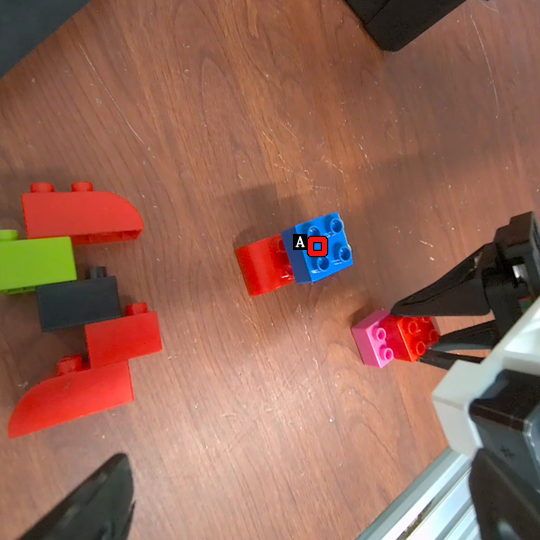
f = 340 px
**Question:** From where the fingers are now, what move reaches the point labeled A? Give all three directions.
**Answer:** 0.7 cm right, 0.9 cm up and 11.7 cm forward

